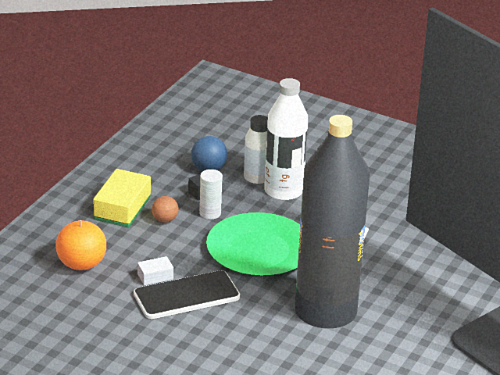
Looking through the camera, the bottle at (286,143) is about 2.6 m away.
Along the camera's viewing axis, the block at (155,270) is 2.4 m out.
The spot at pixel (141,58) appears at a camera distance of 4.8 m.
